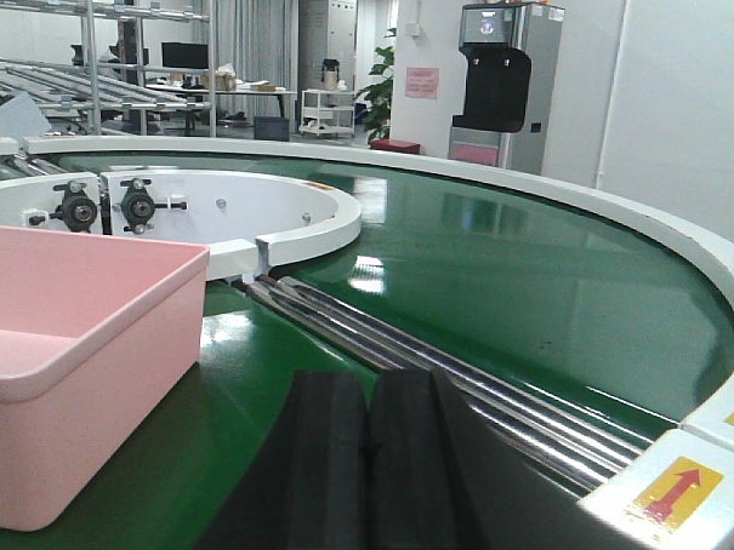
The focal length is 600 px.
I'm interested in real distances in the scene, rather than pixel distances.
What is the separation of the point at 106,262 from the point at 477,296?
15.90 inches

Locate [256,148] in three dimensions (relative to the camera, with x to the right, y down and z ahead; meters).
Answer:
(-0.300, -0.345, 1.619)

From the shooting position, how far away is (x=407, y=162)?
1526 mm

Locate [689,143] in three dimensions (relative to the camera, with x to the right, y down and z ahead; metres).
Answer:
(1.506, -0.617, 2.804)

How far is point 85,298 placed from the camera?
1.753 ft

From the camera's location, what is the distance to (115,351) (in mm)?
376

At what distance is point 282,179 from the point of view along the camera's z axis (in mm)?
1134

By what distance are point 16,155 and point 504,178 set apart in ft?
3.683

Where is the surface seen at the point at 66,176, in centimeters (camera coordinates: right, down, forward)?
(-52.0, -17.2, 103.7)

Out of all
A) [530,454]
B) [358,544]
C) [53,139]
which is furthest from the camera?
[53,139]

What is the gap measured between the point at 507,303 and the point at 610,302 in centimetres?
12.6

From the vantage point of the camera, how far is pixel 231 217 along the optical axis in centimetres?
116.8

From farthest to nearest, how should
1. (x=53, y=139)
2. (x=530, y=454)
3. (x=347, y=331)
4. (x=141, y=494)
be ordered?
(x=53, y=139), (x=347, y=331), (x=530, y=454), (x=141, y=494)

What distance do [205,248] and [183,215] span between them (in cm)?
68.5

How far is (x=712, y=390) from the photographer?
518mm

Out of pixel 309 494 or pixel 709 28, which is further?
pixel 709 28

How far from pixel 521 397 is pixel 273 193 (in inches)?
29.50

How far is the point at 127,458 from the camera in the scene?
0.396 m

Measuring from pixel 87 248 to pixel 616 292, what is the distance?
594 millimetres

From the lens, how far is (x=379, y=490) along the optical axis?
3.22 inches

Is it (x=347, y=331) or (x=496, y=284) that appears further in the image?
(x=496, y=284)

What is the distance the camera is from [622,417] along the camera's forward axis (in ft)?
1.583

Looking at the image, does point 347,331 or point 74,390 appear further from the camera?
point 347,331
